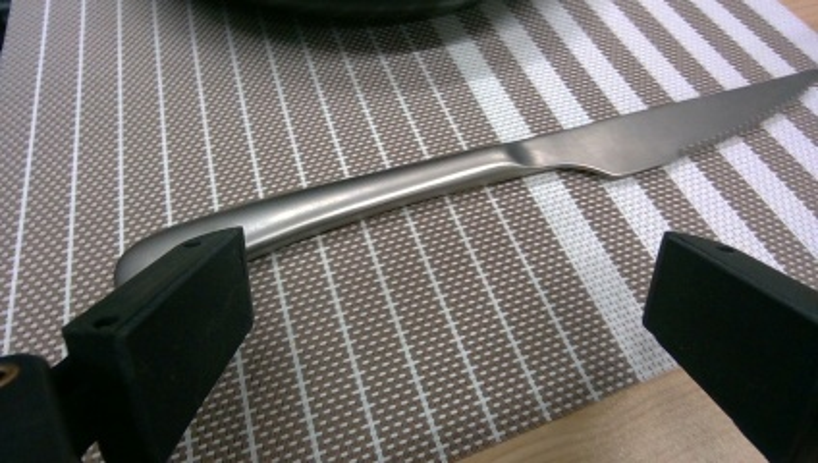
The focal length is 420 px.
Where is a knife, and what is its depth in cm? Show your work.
Location: (624, 145)
Edges: (118, 263), (779, 108)
Size in pixels = sqrt((779 - 118)^2 + (263 - 108)^2) = 679 px
Real size: about 21.0 cm
Depth = focal length * real size / size in pixels = 420 * 21.0 / 679 = 13.0 cm
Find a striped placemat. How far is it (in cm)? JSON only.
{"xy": [446, 328], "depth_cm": 10.5}
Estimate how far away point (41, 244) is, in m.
0.11
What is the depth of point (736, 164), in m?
0.13
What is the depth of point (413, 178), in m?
0.12
